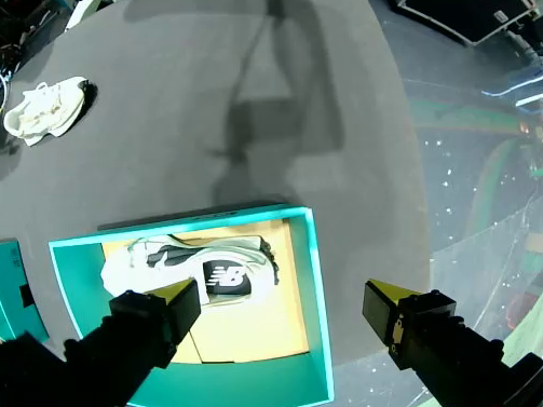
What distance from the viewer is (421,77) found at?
1.14 metres

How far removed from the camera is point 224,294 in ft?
1.01

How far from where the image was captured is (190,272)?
267mm

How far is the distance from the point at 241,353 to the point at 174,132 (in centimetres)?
41.3

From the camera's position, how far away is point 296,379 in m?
0.30

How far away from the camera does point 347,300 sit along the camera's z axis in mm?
378

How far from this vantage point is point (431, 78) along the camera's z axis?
114.9 centimetres

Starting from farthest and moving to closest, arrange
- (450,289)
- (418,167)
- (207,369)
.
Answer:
(450,289), (418,167), (207,369)

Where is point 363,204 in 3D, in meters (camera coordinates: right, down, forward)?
(0.159, 0.002, 0.376)

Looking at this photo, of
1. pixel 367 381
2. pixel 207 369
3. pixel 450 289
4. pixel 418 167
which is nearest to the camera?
pixel 207 369

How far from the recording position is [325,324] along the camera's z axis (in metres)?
0.23

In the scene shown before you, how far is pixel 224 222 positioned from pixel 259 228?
0.464ft

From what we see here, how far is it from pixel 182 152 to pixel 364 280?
390 millimetres

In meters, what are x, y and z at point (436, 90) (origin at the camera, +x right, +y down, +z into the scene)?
(1.146, -0.809, 1.152)

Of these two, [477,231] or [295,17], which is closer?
[295,17]

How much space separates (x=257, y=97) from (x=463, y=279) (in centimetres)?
183.4

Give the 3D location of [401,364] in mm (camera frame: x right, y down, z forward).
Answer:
(48, 63, 61)

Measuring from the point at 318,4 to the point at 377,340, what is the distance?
0.75 metres

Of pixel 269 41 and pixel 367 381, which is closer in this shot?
pixel 269 41

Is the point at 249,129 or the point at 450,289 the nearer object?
the point at 249,129

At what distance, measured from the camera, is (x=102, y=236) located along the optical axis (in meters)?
0.21

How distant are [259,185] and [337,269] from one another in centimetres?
19.6

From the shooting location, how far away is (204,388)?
0.28 metres
